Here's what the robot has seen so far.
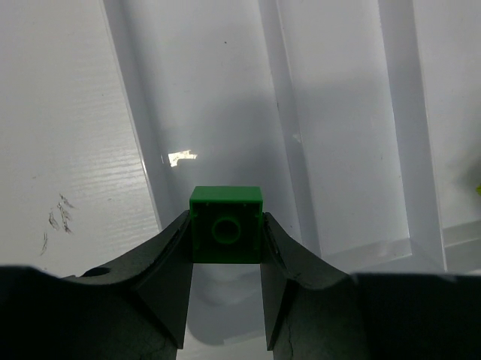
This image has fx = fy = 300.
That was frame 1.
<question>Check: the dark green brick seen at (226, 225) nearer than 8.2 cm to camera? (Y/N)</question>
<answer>N</answer>
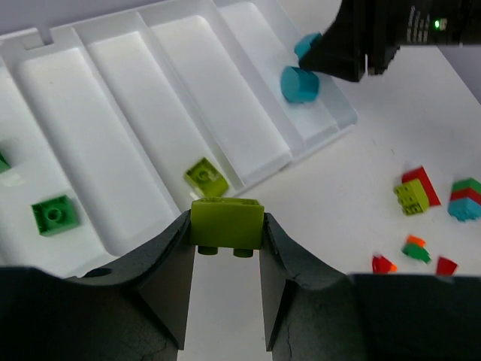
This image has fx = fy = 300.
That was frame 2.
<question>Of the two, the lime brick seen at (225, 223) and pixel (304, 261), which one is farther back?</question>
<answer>The lime brick seen at (225, 223)</answer>
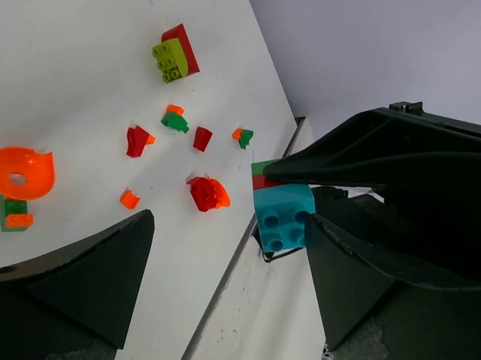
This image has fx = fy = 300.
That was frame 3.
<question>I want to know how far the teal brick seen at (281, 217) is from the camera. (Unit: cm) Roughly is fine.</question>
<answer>15 cm</answer>
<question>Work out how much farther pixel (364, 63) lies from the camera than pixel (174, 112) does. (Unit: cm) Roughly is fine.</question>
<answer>24 cm</answer>
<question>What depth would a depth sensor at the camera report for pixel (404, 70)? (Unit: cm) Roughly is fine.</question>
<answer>60 cm</answer>
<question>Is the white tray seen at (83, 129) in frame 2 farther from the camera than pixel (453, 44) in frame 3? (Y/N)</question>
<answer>N</answer>
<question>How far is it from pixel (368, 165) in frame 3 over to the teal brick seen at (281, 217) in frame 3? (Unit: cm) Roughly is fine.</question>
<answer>5 cm</answer>
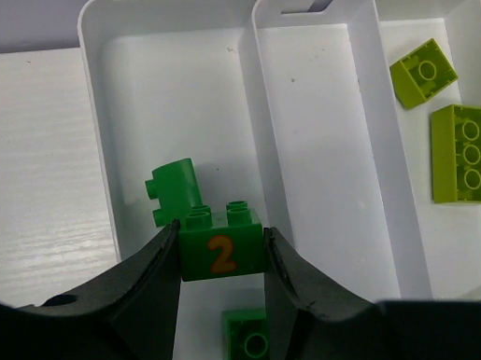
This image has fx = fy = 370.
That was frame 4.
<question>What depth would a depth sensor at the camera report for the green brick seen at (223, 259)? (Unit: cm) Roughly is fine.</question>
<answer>13 cm</answer>
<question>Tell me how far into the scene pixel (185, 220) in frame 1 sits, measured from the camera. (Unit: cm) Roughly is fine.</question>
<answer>13 cm</answer>
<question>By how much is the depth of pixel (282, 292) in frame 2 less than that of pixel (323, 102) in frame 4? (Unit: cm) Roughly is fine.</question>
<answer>17 cm</answer>
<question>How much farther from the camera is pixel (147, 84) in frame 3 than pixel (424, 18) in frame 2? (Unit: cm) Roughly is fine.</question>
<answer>12 cm</answer>
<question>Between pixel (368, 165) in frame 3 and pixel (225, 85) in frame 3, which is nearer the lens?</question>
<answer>Pixel (368, 165) in frame 3</answer>
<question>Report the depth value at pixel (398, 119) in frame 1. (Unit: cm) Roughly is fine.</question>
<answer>20 cm</answer>
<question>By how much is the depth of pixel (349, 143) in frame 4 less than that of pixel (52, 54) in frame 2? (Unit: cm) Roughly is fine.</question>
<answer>11 cm</answer>
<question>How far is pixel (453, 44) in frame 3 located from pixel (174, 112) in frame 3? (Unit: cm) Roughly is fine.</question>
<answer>53 cm</answer>
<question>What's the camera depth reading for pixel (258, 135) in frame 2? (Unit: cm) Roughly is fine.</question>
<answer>40 cm</answer>
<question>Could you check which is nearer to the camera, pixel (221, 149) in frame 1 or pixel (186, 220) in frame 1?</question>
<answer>Pixel (186, 220) in frame 1</answer>
